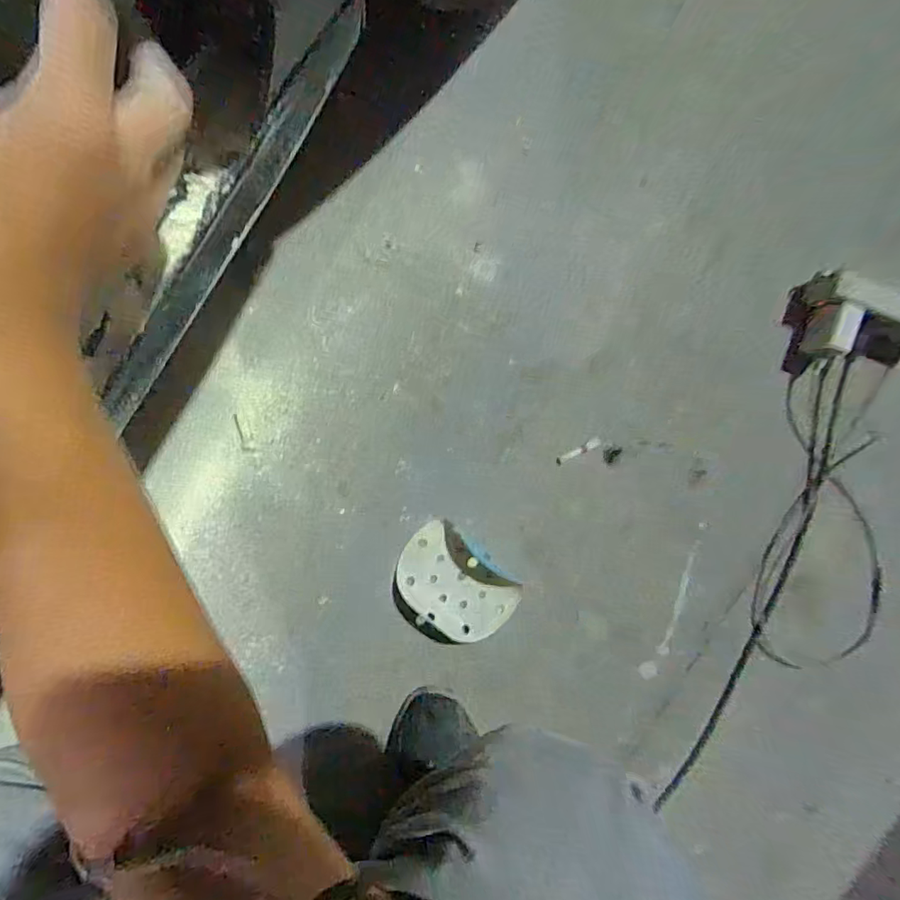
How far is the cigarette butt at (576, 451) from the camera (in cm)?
58.2
